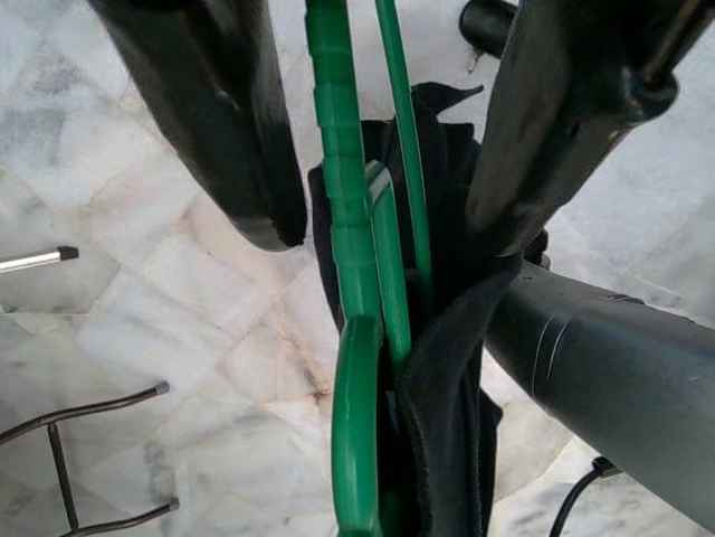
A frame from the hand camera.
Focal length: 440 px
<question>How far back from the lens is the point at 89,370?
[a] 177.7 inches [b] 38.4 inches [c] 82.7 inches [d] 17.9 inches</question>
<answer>b</answer>
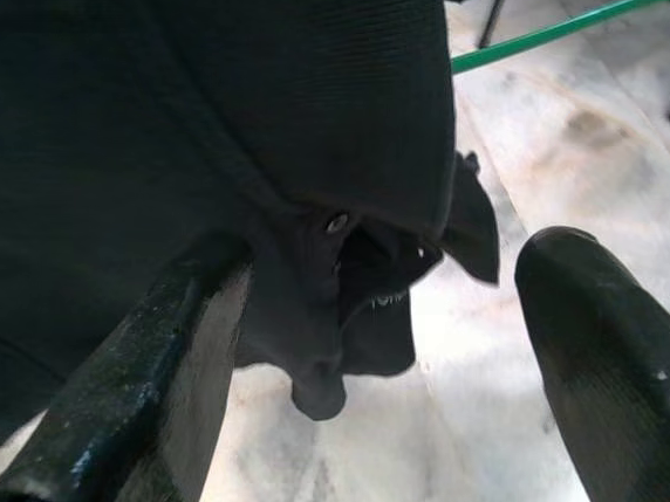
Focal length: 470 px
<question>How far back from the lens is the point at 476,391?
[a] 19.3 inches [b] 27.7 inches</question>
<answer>b</answer>
